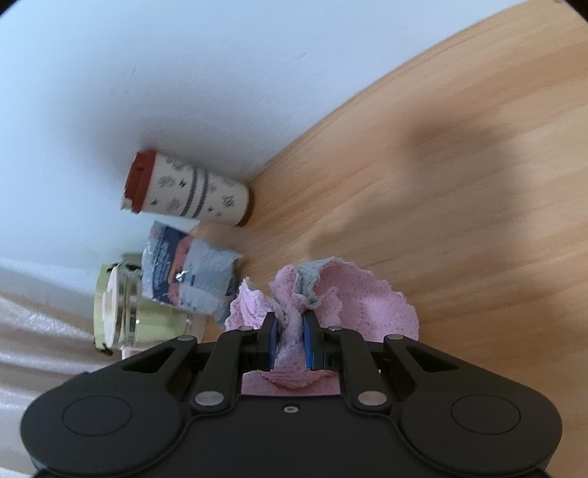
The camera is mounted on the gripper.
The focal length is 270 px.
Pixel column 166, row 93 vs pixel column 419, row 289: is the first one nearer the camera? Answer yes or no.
no

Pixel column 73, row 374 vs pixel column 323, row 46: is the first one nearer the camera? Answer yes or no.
no

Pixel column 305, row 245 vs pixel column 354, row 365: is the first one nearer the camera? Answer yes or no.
no

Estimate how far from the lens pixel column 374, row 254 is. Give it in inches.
9.8 inches

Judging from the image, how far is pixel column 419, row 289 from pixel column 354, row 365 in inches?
6.4 inches

